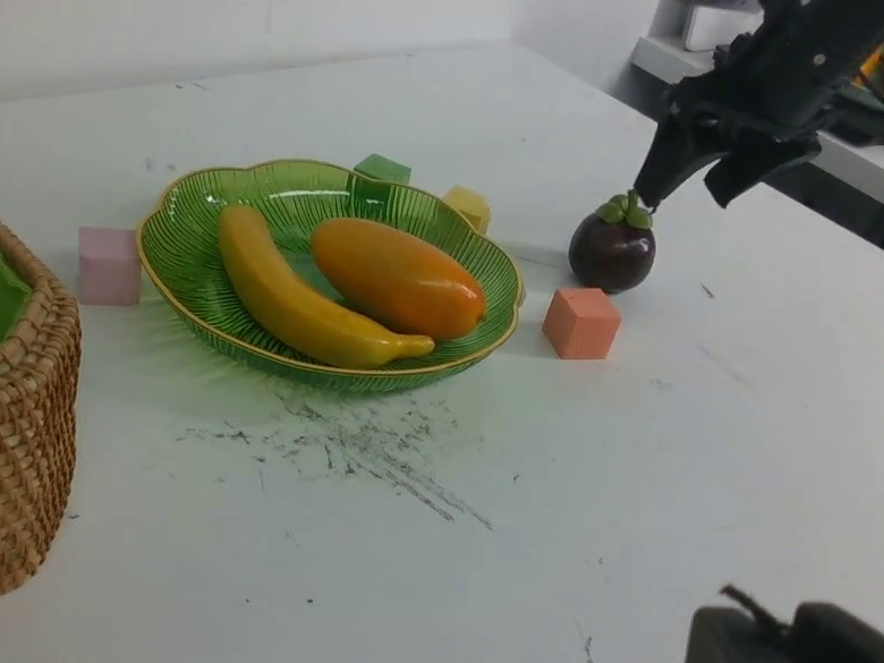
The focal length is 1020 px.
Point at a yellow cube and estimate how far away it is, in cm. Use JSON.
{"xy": [465, 200], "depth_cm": 76.2}
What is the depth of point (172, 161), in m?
0.802
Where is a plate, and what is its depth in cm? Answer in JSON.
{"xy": [304, 190], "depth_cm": 73.0}
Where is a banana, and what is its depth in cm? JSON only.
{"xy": [319, 326], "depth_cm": 59.5}
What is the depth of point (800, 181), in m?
1.231
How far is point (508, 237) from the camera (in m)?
0.820
